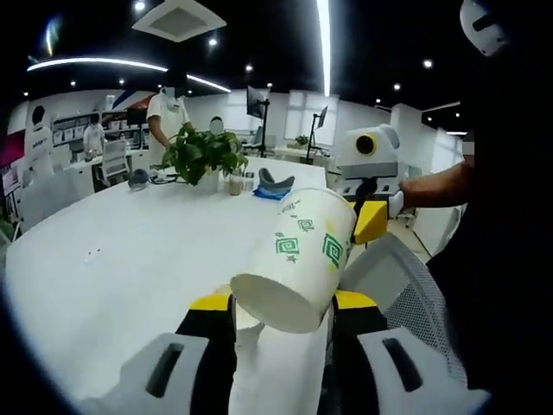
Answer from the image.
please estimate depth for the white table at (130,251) About 35.5cm.
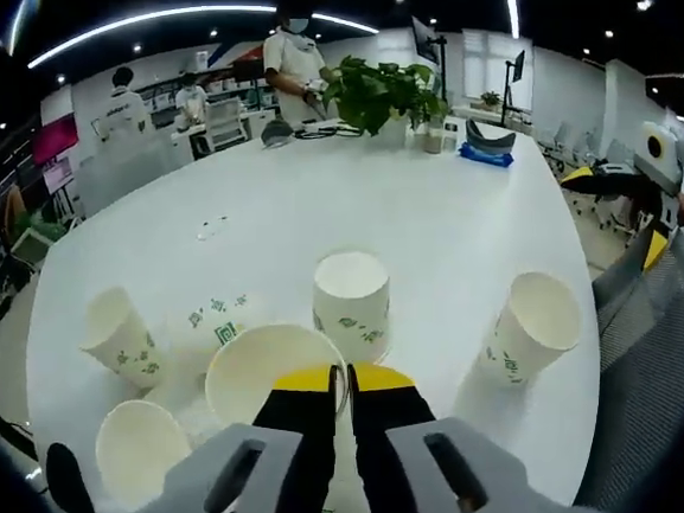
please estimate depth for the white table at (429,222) About 37.7cm.
